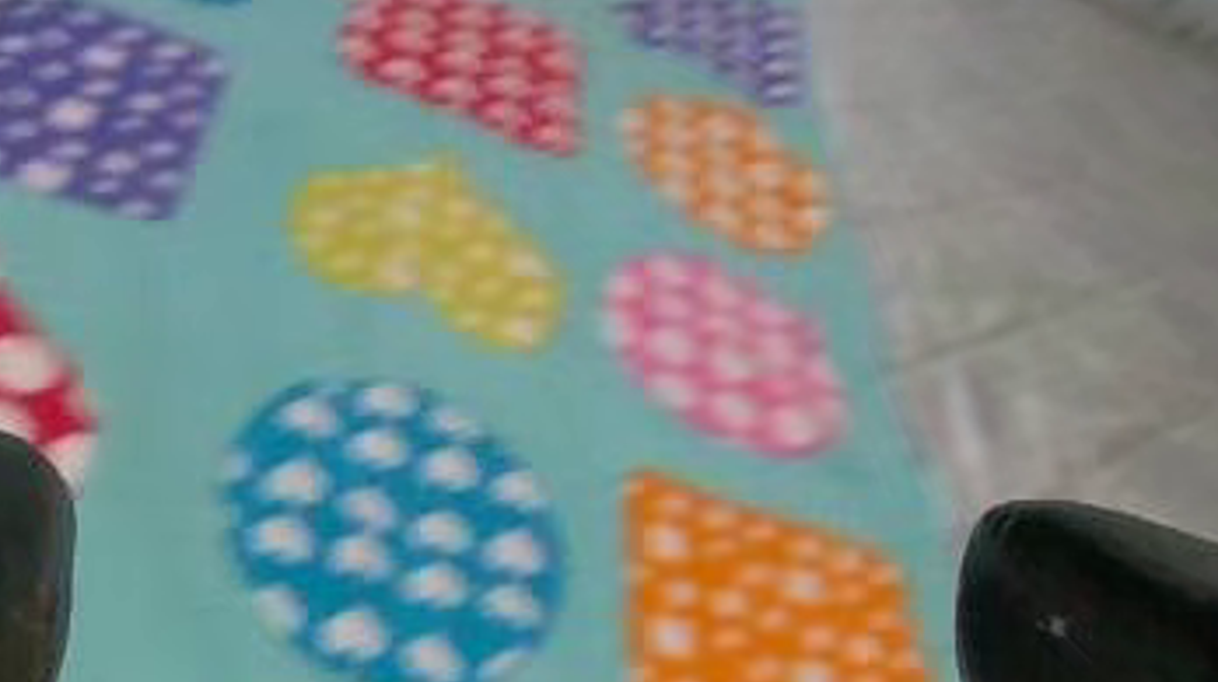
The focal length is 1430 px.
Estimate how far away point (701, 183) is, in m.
0.77
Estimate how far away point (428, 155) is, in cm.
67.5
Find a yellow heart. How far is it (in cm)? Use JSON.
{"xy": [425, 232], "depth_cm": 63.3}
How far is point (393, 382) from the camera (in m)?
0.56
